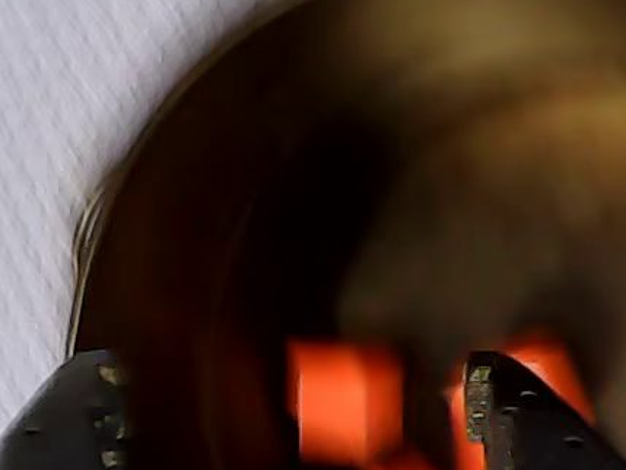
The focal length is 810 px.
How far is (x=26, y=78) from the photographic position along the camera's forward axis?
0.244m

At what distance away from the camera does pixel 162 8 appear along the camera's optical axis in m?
0.223

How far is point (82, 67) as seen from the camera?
0.234 m

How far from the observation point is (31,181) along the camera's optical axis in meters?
0.243

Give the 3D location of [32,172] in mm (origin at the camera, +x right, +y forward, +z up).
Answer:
(-91, 243, 19)

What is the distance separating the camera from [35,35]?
0.794 feet

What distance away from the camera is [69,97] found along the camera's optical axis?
0.236m

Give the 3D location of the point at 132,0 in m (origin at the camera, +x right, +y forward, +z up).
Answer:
(-0.055, 0.227, 0.070)

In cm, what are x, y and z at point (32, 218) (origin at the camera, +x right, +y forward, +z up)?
(-9.0, 24.3, 0.5)

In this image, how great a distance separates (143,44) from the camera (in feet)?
0.741

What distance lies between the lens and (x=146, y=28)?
0.225 m

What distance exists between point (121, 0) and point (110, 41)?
0.51 inches

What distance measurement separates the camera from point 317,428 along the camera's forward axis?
6.91 inches
